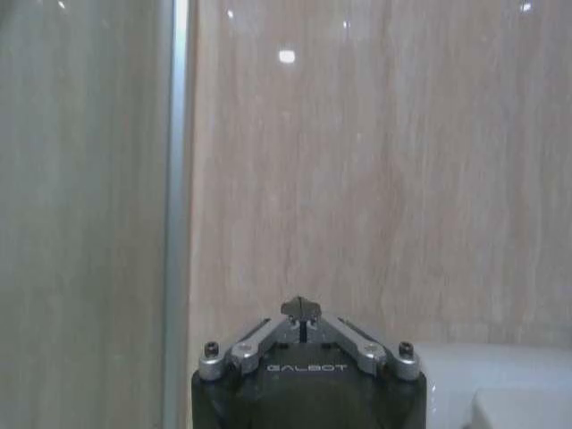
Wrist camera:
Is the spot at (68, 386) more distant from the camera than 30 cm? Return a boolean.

True

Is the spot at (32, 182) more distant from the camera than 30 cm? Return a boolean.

True

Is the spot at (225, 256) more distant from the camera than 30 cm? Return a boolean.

True

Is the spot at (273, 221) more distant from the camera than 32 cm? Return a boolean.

True

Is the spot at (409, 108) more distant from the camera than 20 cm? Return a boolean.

True

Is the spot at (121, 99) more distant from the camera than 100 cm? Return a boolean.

False

